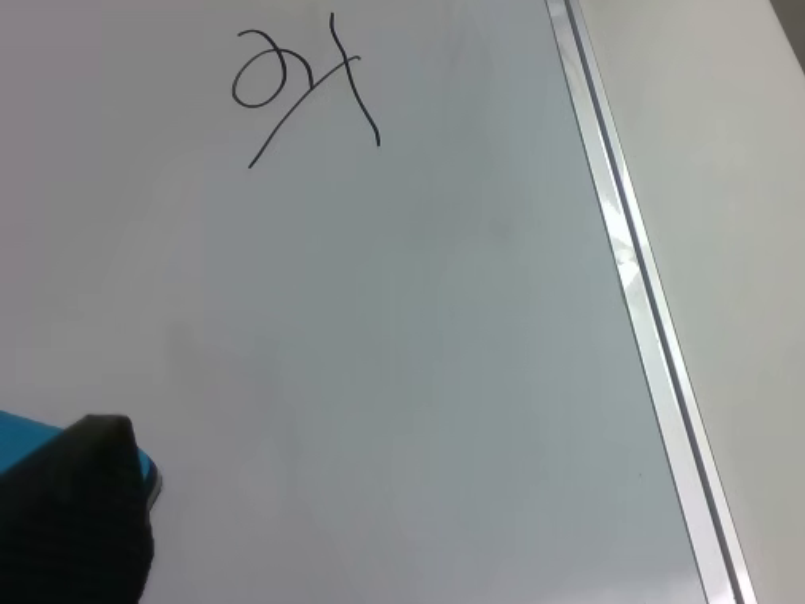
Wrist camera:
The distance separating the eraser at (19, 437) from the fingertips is 14.0 in.
